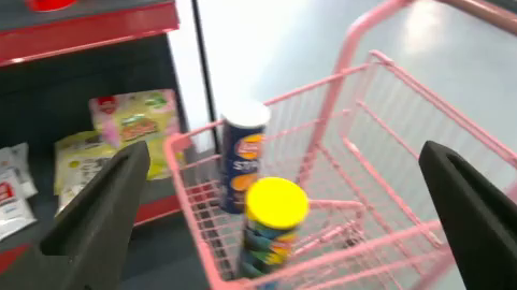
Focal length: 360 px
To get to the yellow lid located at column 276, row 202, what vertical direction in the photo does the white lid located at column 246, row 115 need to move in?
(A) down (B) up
(A) down
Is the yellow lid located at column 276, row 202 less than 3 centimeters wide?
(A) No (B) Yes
(A) No
